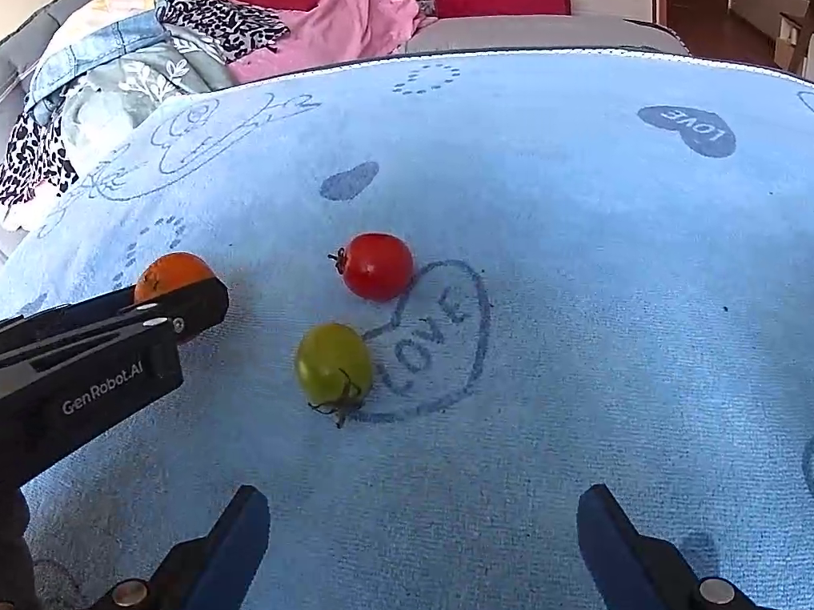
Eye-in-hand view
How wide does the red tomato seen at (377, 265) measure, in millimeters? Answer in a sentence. The physical width of the red tomato seen at (377, 265) comes out to 29 mm.
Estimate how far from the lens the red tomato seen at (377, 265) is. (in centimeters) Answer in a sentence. The range from the camera to the red tomato seen at (377, 265) is 19.2 cm.
